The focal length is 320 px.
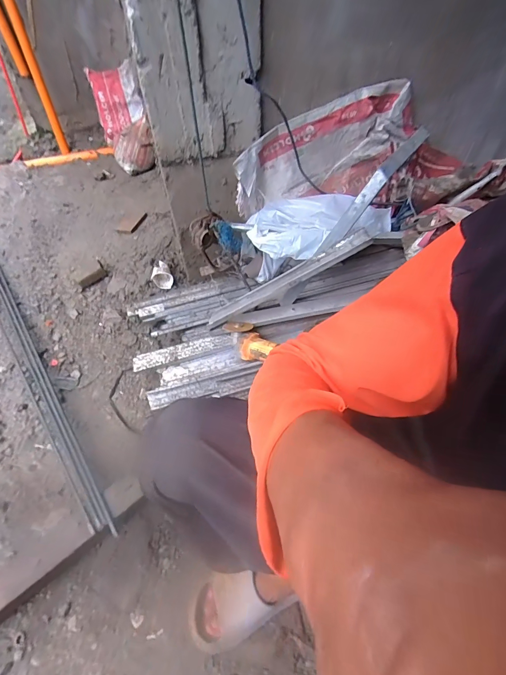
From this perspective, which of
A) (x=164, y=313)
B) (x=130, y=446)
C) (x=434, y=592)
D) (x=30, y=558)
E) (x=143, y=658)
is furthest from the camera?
(x=164, y=313)

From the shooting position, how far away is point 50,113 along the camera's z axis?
1.877 meters

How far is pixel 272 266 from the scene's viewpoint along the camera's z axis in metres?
1.031

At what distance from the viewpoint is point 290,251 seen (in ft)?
2.985

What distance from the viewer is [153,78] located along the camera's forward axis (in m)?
0.739

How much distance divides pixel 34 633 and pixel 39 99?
249.3 centimetres

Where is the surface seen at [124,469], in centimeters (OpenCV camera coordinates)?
(-31.2, 32.1, 78.4)

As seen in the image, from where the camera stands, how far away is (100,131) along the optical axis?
212.4 centimetres

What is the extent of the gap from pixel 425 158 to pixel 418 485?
1281mm

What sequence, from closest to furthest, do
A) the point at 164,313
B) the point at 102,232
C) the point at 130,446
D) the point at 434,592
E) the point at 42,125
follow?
the point at 434,592 < the point at 130,446 < the point at 164,313 < the point at 102,232 < the point at 42,125

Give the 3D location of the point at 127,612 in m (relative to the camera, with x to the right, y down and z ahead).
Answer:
(-0.242, 0.530, 0.623)

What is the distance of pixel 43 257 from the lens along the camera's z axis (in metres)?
1.371

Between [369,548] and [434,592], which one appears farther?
[369,548]

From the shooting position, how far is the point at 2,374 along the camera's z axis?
40.31 inches

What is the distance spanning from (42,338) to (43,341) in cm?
1.4

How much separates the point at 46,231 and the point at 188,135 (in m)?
1.020

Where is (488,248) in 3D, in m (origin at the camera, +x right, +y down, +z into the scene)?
(0.133, -0.050, 0.182)

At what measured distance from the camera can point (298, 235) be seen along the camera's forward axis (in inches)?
35.47

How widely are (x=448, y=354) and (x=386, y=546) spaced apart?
16.7 centimetres

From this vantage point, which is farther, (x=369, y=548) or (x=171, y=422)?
(x=171, y=422)

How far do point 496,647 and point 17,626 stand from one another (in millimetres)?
920

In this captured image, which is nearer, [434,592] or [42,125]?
[434,592]

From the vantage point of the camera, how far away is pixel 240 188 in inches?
38.86
